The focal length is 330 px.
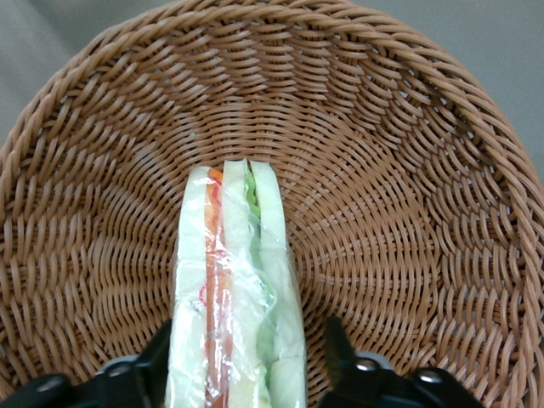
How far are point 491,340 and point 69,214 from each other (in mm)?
247

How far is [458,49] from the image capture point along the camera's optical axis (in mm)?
212

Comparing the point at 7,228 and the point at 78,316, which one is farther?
the point at 78,316

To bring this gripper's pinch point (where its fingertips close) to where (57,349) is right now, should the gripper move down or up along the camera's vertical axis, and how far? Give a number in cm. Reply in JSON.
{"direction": "down", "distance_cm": 3.1}

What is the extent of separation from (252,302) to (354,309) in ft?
0.32

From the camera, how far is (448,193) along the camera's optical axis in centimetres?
18.2

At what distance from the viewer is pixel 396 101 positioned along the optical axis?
0.587 ft

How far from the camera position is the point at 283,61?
0.18 m

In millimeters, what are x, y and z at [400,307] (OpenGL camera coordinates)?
(76, -59, -197)

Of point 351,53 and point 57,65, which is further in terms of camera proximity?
point 57,65

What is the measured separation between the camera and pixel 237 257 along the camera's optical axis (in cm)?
14.1

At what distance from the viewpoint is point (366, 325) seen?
0.653 feet

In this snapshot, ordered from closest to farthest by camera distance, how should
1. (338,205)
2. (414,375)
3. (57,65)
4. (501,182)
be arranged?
(414,375) < (501,182) < (338,205) < (57,65)

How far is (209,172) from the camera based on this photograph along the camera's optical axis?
0.583 ft

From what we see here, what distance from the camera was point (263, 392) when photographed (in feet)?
0.35

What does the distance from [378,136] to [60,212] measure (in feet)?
0.65

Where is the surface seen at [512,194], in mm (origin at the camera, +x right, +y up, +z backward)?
(109, 7, -150)

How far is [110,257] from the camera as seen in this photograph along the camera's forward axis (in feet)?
0.69

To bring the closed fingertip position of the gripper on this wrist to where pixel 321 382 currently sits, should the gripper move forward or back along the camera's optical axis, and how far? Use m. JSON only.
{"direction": "forward", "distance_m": 0.037}

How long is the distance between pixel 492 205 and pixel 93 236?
0.767 ft

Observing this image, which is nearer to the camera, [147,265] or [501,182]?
[501,182]

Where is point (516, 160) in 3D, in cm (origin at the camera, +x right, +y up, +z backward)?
(11.2, 2.3, -15.1)

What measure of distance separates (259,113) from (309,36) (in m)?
0.05

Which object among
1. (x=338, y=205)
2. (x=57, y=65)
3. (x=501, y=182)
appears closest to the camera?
(x=501, y=182)

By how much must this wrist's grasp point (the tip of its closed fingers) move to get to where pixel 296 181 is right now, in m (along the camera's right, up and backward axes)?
(0.025, 0.069, -0.041)

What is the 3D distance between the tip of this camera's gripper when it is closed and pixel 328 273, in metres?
0.06

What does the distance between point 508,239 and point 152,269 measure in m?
0.20
